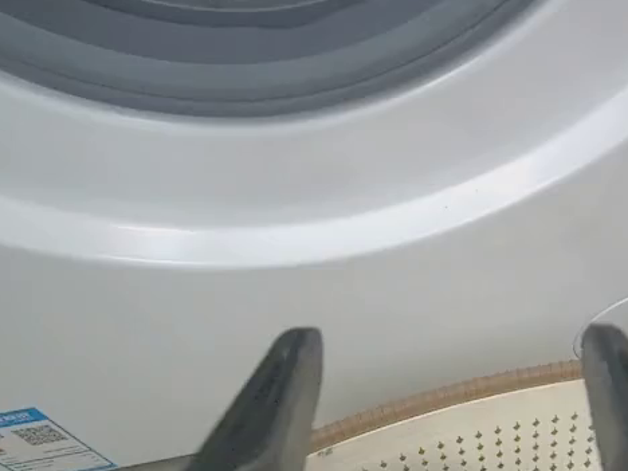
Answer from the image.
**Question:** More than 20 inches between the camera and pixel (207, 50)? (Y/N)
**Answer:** N

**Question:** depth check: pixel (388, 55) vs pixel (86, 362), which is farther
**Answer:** Pixel (86, 362)

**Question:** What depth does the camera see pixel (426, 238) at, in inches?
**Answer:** 13.8 inches

